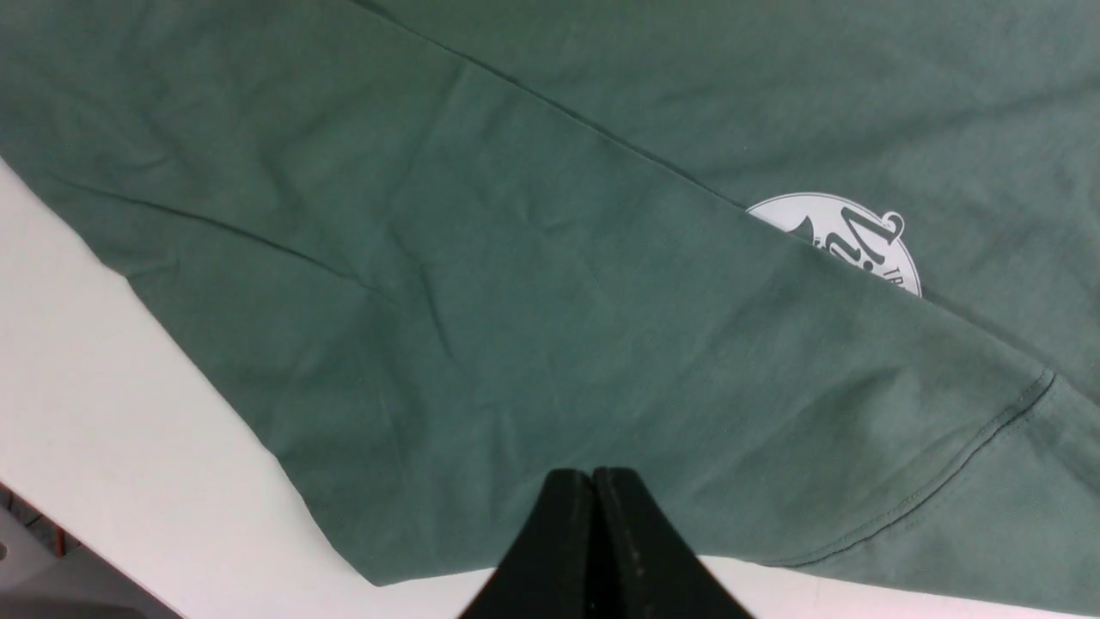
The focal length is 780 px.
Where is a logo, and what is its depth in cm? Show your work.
Pixel: (822, 217)
Edge pixels: (833, 255), (857, 204)
Size in the image = sqrt((857 - 833)^2 + (255 - 204)^2) = 56 px
True size ≈ 2.1 cm
Distance = focal length * true size / size in the image = 780 * 2.1 / 56 = 29.2 cm
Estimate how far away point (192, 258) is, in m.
0.340
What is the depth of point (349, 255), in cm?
32.9
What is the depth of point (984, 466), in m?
0.284
